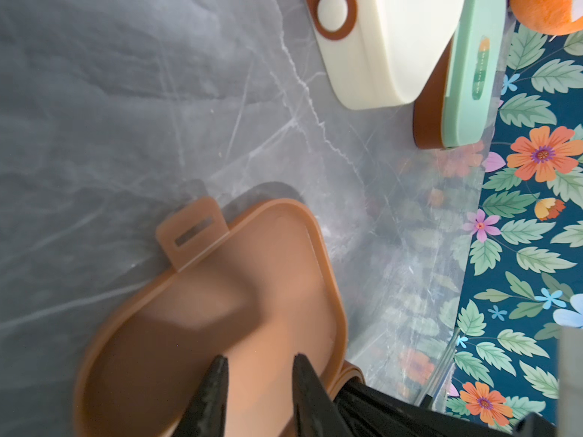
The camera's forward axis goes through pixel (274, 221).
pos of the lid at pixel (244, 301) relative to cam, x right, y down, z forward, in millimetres (-8, 28, 99)
